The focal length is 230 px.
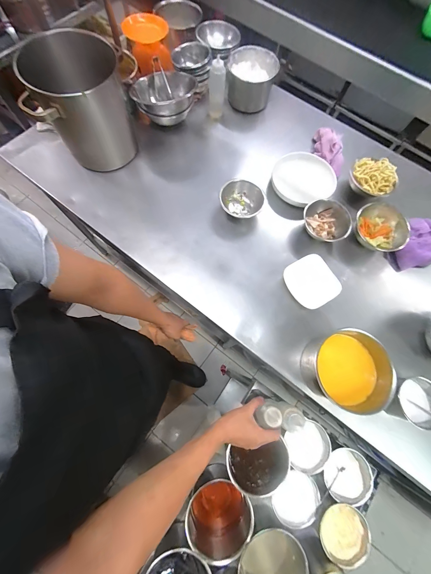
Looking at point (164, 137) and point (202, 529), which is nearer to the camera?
point (202, 529)

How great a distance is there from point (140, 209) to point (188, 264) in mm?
267

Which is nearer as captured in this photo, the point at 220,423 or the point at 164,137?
the point at 220,423

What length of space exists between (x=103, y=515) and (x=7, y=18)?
5.990ft

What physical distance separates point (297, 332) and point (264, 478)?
15.09 inches

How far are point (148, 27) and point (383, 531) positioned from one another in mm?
2694

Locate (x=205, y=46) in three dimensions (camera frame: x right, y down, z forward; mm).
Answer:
(-38, -896, 845)

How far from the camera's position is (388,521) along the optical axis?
1.309m

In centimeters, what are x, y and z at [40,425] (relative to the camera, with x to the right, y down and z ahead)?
(-38.2, 30.1, 49.6)

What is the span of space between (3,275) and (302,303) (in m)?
0.661

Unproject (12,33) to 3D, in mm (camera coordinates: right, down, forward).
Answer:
(-951, -1192, 1068)

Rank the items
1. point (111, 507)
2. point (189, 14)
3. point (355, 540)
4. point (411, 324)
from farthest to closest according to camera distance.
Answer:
point (189, 14) → point (411, 324) → point (355, 540) → point (111, 507)

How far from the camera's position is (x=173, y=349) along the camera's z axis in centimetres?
149.7

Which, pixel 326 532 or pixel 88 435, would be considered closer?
pixel 88 435

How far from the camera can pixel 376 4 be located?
39.3 cm

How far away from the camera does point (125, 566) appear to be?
0.272m

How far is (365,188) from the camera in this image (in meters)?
0.764

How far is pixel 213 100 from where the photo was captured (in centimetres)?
87.7

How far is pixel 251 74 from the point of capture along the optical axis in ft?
3.070

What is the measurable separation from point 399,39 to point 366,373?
0.708 m

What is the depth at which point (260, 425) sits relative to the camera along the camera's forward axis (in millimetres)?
513

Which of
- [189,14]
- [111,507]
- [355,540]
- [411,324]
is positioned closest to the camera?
[111,507]

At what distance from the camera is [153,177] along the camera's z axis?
82.4 centimetres
